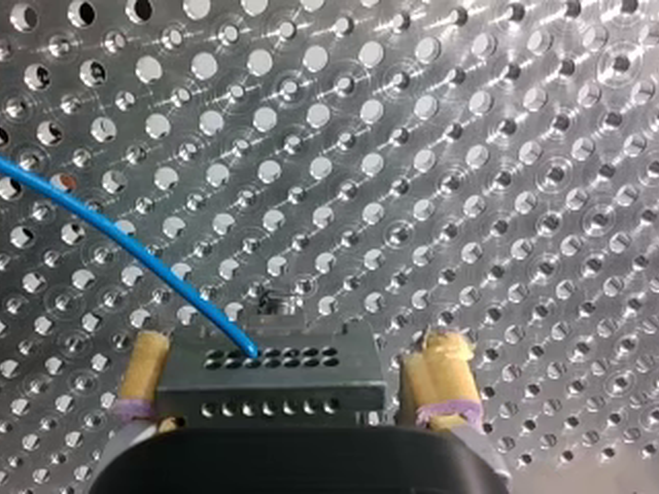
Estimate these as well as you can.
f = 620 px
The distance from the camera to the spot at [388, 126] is 9.3 inches.
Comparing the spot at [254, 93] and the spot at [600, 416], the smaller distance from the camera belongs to the spot at [254, 93].
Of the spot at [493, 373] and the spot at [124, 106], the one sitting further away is the spot at [493, 373].
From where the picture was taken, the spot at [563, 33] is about 9.0 inches away.
